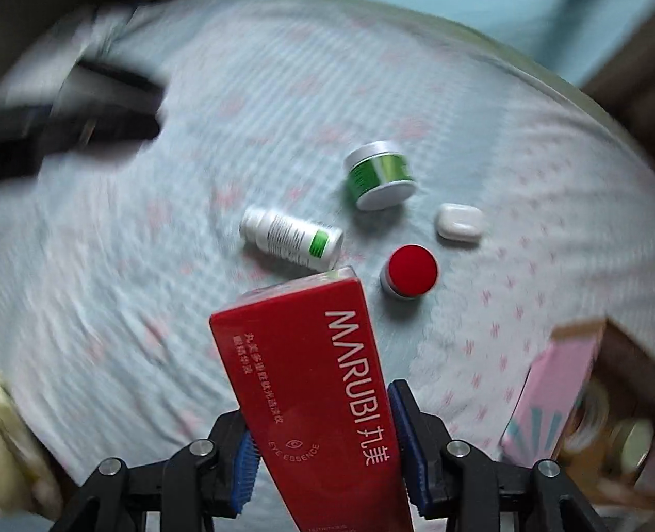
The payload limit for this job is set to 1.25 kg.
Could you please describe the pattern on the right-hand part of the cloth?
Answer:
It has small pinkish-red motifs scattered over a pale background.
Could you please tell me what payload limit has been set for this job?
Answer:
The payload limit is set to 1.25 kg.
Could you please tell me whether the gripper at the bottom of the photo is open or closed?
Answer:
Open, around a box
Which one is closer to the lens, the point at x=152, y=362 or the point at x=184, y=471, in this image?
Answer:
The point at x=184, y=471
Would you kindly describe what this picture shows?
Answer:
A gripper at the bottom holds a red MARUBI box above a pale patterned cloth, with small containers lying on the cloth and an open cardboard box at the right.
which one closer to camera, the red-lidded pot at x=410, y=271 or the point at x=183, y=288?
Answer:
The red-lidded pot at x=410, y=271
